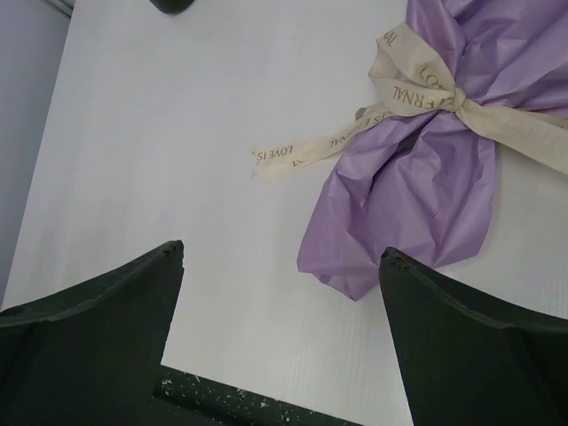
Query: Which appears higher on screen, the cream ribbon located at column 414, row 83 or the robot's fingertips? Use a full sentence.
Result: In the picture, the cream ribbon located at column 414, row 83 appears higher than the robot's fingertips.
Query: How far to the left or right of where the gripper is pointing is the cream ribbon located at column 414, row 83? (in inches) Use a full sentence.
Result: Lining my fingers up with the cream ribbon located at column 414, row 83 takes a sideways move of 3.9 inches to the right.
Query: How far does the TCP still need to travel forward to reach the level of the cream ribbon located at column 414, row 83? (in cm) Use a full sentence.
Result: Along the gripper's pointing direction, the cream ribbon located at column 414, row 83 lies ahead of the fingertips by 15.8 centimeters.
